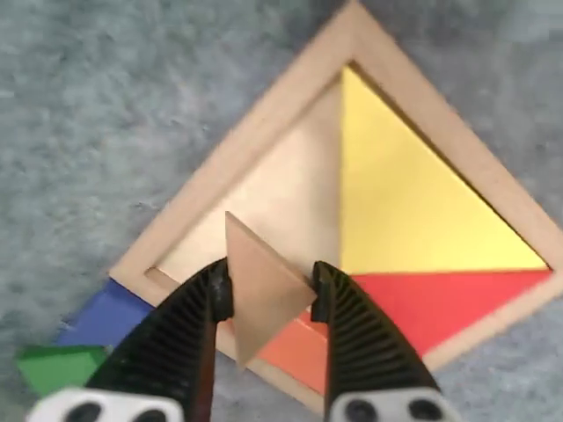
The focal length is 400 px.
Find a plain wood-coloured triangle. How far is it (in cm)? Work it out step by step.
Pixel: (259, 300)
Edges: (232, 289), (309, 284)
Span in pixels = √((309 − 232)² + (289 − 284)²) = 77 px
Physical span ≈ 2.4 cm
Distance = focal length × physical span / span in pixels = 400 × 2.4 / 77 = 12.5 cm
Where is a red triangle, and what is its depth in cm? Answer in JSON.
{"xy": [440, 303], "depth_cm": 15.7}
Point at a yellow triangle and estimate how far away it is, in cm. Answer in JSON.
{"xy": [413, 194], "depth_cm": 13.3}
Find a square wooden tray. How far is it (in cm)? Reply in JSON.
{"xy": [256, 132], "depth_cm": 12.3}
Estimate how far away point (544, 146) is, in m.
0.134
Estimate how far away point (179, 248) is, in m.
0.150
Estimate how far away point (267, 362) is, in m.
0.173
